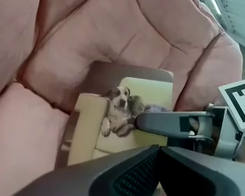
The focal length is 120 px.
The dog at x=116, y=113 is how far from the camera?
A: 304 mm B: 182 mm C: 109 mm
B
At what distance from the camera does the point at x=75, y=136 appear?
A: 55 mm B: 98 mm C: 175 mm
C
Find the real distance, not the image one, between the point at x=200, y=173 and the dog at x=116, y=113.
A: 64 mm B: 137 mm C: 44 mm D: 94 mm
B
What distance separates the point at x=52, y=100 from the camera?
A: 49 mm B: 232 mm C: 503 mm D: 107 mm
B
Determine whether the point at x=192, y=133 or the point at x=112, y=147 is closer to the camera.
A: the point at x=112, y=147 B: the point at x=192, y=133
B
